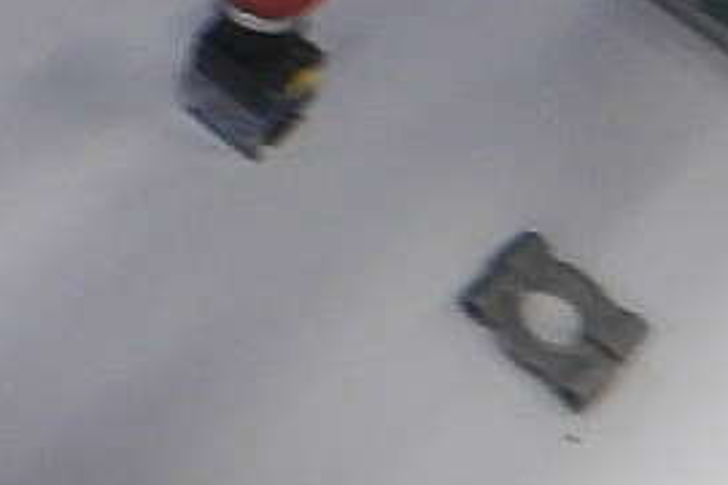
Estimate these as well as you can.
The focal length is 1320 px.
### Before I do anything, I need to know how wide the grey clamp block at [575, 367] is.
5.3 cm

